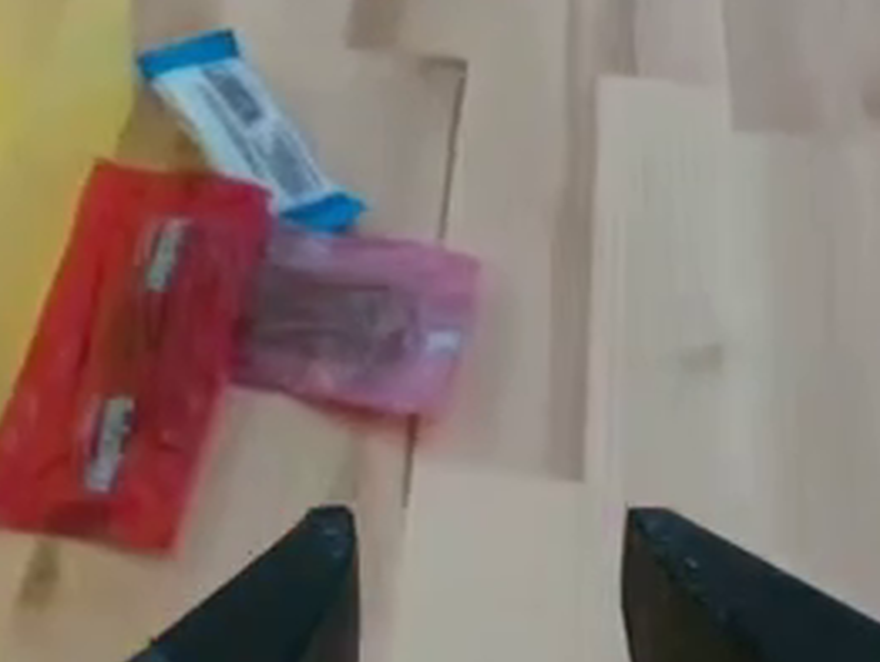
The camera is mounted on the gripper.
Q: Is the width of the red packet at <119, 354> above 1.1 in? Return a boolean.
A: True
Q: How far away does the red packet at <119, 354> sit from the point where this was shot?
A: About 27.9 cm.
